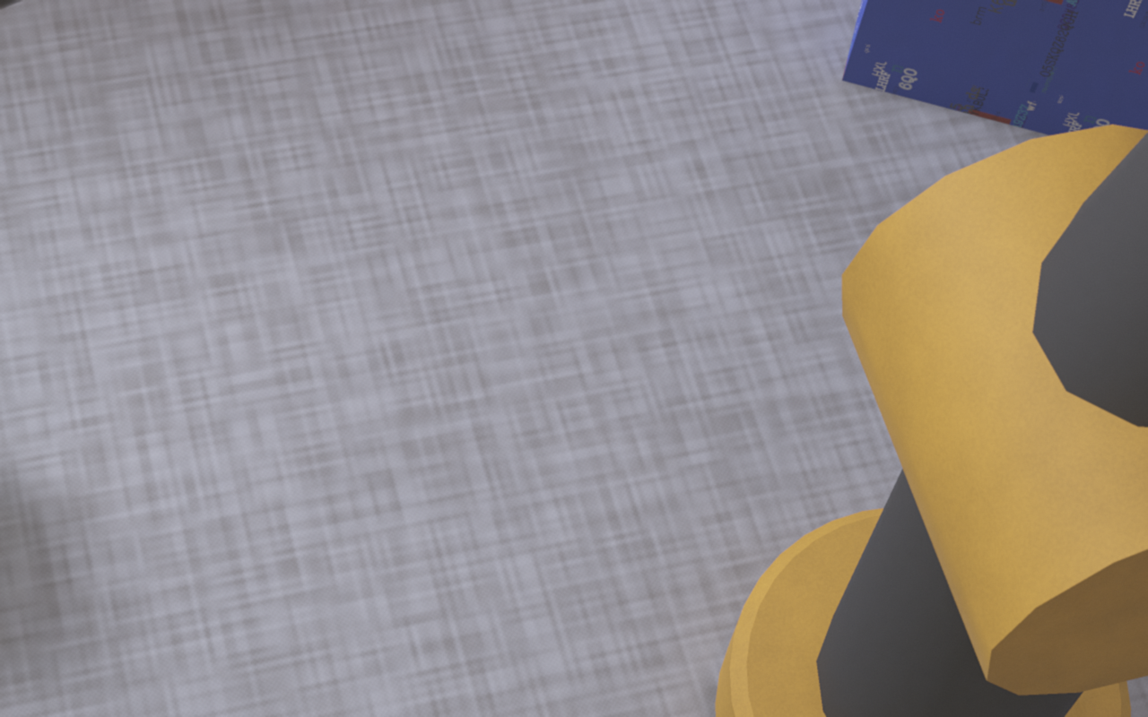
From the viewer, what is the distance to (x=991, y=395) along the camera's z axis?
1.513ft

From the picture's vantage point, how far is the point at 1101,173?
47.3 cm

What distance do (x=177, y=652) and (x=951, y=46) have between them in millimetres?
315

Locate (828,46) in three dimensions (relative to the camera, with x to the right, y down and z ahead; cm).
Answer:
(8.7, -10.7, 77.6)

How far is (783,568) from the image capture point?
63.5cm

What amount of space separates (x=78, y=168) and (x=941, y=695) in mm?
331

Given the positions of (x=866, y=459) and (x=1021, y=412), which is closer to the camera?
(x=1021, y=412)

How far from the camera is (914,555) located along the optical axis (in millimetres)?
524

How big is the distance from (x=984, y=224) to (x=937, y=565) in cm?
8.7

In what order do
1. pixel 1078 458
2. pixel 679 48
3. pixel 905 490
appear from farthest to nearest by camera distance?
pixel 679 48 > pixel 905 490 > pixel 1078 458

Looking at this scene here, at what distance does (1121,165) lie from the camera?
452 millimetres

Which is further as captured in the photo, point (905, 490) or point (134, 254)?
point (134, 254)

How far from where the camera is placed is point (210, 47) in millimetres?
751

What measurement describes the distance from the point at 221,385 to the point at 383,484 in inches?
2.32

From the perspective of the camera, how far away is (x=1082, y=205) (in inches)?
18.31

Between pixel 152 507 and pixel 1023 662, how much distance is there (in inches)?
11.40

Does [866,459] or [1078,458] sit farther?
[866,459]

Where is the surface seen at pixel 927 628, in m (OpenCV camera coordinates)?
(0.083, 0.064, 0.534)

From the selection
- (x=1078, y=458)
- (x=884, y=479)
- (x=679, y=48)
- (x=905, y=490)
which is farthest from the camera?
(x=679, y=48)

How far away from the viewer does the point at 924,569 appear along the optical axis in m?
0.522

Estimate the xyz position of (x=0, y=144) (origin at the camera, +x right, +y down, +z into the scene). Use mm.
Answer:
(-183, -68, 724)

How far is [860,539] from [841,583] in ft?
0.049

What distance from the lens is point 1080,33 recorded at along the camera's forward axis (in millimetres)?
720
